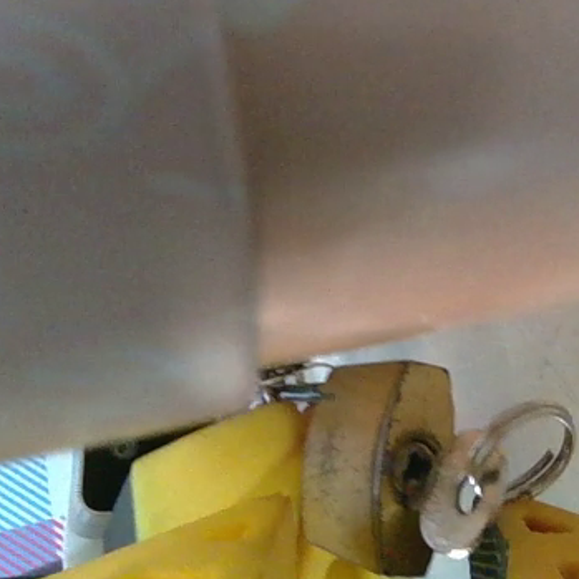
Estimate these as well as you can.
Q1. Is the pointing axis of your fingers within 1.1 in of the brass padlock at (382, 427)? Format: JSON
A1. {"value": true}

